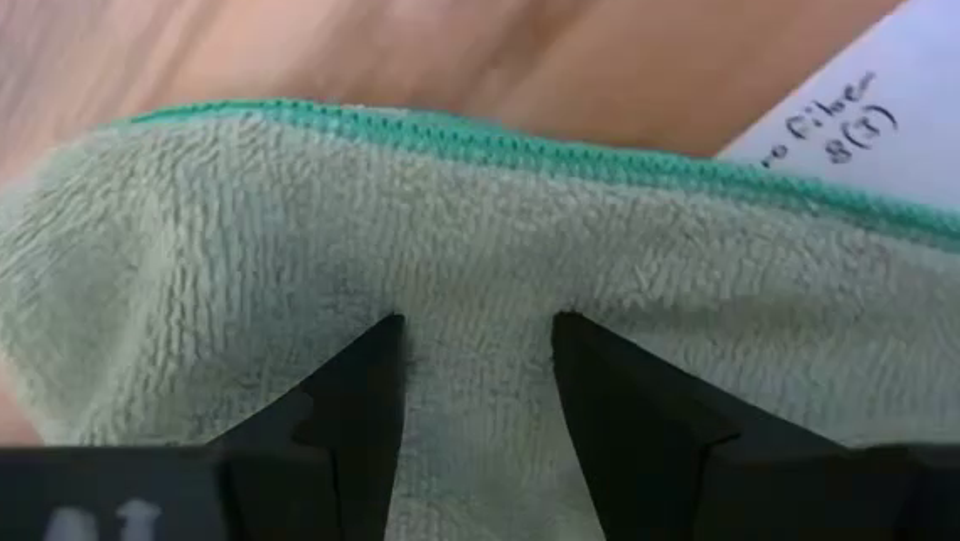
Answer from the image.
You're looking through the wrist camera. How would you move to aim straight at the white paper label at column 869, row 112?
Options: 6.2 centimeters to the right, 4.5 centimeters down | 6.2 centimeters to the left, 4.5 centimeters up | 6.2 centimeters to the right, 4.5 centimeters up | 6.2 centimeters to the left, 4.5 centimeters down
6.2 centimeters to the right, 4.5 centimeters up
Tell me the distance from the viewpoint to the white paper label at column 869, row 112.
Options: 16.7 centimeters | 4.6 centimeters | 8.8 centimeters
8.8 centimeters
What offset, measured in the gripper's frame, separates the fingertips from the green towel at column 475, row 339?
0.0 centimeters to the left, 0.1 centimeters down, 0.1 centimeters forward.
